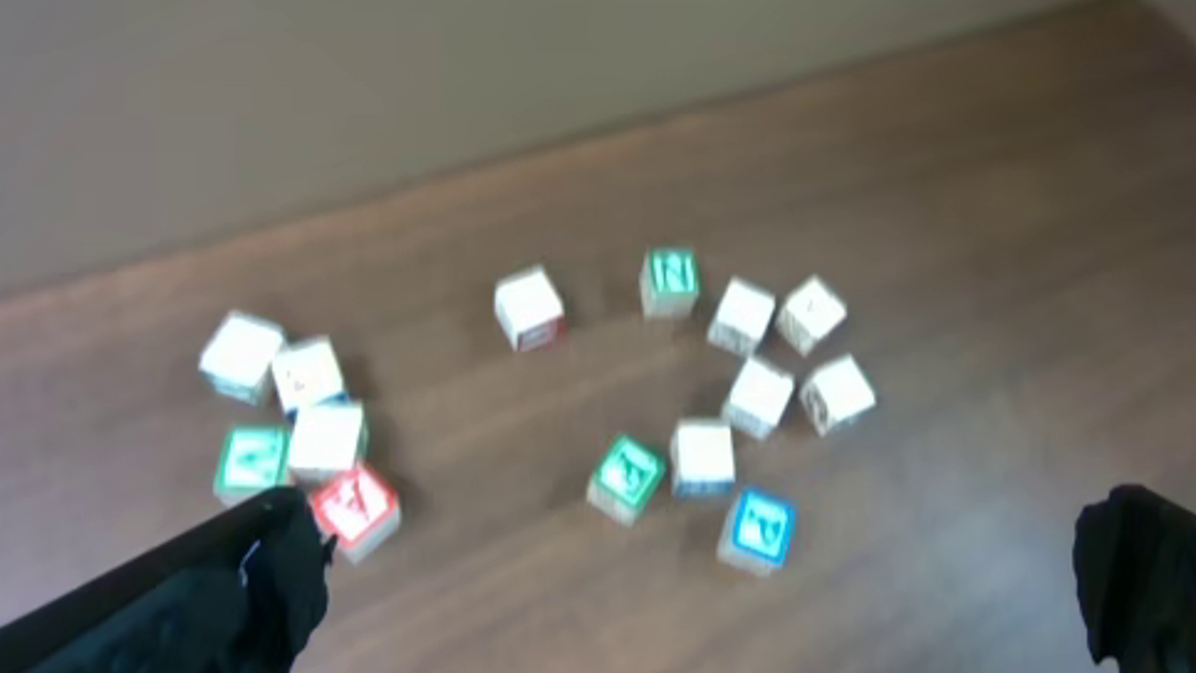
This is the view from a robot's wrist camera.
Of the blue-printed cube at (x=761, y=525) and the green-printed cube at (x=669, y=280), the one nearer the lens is the blue-printed cube.
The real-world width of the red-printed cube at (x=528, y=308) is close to 3.7cm.
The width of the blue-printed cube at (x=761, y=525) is 3.5cm.
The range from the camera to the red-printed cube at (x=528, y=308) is 45.9cm.
